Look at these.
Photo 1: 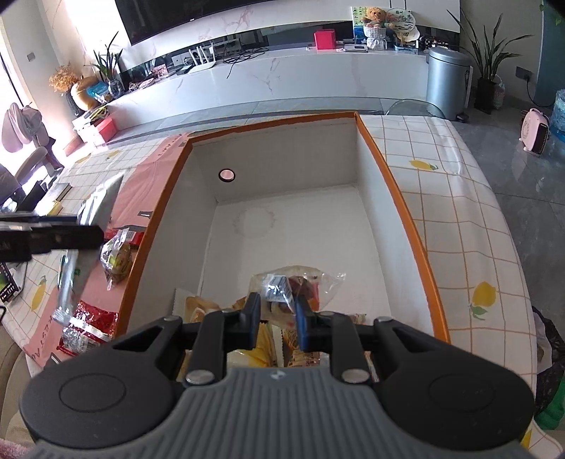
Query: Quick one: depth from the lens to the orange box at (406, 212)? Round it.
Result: 18 centimeters from the camera.
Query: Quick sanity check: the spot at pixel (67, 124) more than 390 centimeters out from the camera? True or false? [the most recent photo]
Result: false
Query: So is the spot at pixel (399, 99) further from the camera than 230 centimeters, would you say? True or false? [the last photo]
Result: false
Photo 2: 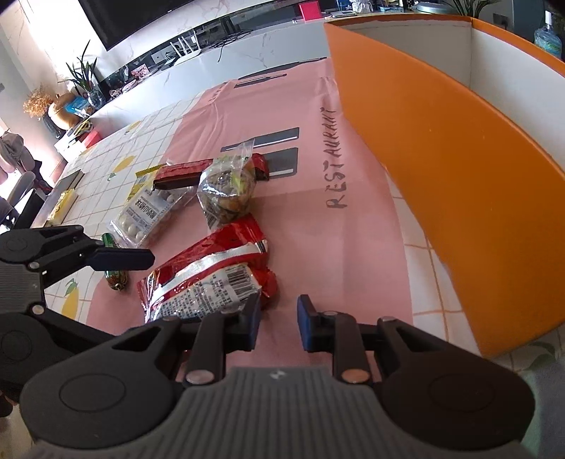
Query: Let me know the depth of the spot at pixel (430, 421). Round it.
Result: The camera is 4 centimeters from the spot at pixel (430, 421).
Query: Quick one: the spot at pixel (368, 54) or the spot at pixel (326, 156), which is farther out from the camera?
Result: The spot at pixel (326, 156), I'd say.
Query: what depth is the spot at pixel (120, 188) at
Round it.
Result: Approximately 35 centimeters.
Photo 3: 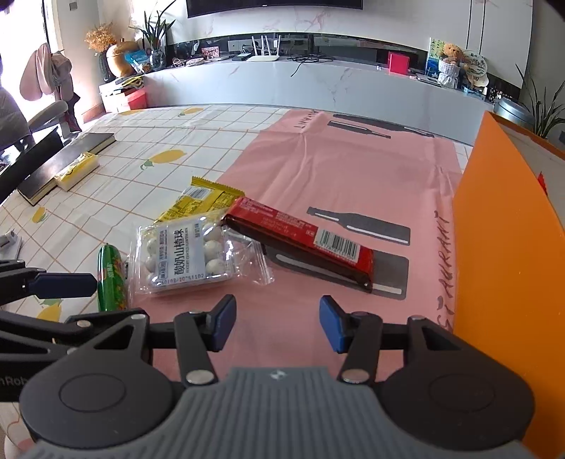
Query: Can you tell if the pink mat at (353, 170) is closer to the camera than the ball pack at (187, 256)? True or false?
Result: false
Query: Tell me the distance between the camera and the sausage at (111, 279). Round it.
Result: 17 centimeters from the camera.
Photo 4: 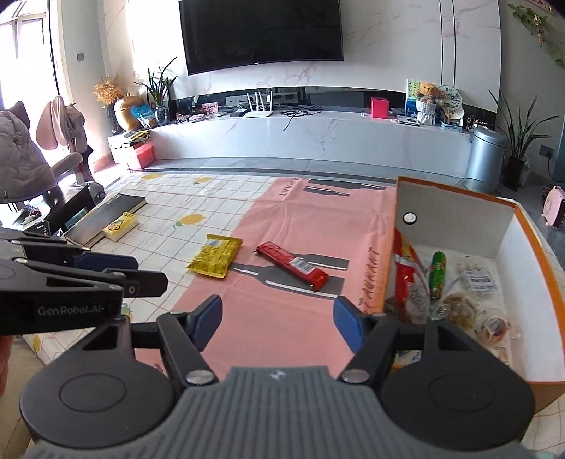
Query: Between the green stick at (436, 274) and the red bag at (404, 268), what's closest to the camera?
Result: the red bag
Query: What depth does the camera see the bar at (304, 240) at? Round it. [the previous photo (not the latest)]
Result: 18 centimeters.
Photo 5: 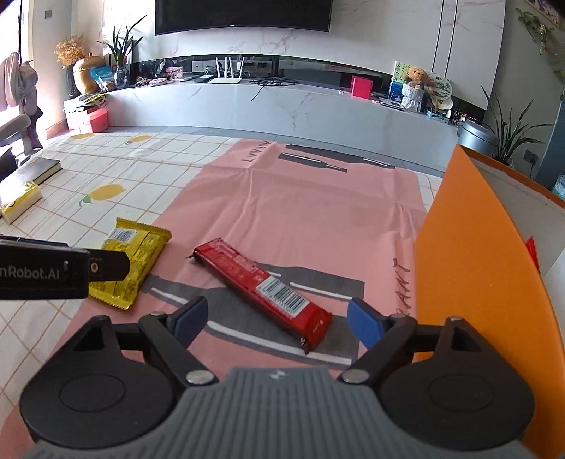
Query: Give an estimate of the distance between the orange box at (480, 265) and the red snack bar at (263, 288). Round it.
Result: Around 14 centimeters.
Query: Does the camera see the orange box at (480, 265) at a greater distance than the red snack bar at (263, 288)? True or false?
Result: false
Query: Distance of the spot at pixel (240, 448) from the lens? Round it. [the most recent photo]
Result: I'd say 4 centimeters.
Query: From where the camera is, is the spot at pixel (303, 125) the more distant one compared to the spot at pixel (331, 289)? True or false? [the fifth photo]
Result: true
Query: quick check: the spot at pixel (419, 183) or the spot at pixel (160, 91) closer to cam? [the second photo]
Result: The spot at pixel (419, 183) is nearer the lens.
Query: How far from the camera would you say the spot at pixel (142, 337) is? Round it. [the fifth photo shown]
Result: The spot at pixel (142, 337) sits about 8 centimeters away.
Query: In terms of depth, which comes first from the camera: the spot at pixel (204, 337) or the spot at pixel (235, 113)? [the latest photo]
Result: I'd say the spot at pixel (204, 337).
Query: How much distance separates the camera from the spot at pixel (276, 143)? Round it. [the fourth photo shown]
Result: 177 centimeters or so.
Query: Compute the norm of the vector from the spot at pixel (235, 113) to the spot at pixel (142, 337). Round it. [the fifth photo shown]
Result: Just about 166 centimeters.
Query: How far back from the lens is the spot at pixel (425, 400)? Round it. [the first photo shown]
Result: About 4 centimeters.
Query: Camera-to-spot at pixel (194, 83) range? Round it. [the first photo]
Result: 156 centimeters or so.
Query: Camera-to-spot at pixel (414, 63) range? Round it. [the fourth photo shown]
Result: The camera is 133 centimeters from the spot at pixel (414, 63).
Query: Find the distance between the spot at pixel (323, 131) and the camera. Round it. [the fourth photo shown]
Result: Looks like 163 centimeters.
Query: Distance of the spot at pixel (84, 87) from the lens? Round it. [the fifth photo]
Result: Around 146 centimeters.
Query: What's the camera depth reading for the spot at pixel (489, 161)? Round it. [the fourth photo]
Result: Roughly 115 centimeters.
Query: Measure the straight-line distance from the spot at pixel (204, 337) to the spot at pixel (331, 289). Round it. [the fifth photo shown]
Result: About 10 centimeters, straight-line.
